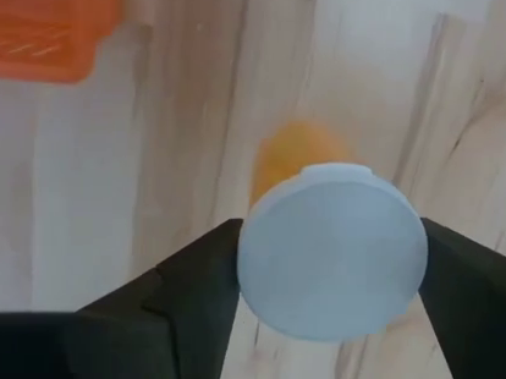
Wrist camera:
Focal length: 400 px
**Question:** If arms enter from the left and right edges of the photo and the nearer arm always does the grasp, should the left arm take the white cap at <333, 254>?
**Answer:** No.

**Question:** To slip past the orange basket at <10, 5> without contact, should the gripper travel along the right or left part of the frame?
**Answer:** Right.

